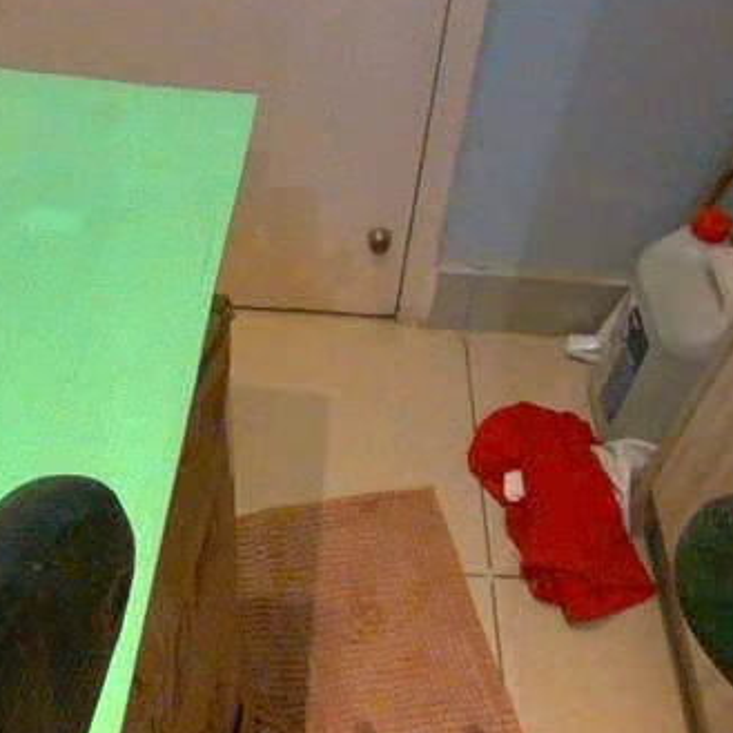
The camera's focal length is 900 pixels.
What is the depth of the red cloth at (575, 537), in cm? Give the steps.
Physical size ≈ 25.2 cm
Edge pixels: (509, 405), (611, 610)
Apparent size = √((611 − 509)² + (610 − 405)²) = 229 px
Distance = focal length × physical size ÷ apparent size = 900 × 25.2 ÷ 229 = 99.0 cm
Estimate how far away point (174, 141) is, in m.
0.454
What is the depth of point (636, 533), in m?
0.934
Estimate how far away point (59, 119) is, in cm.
46.0
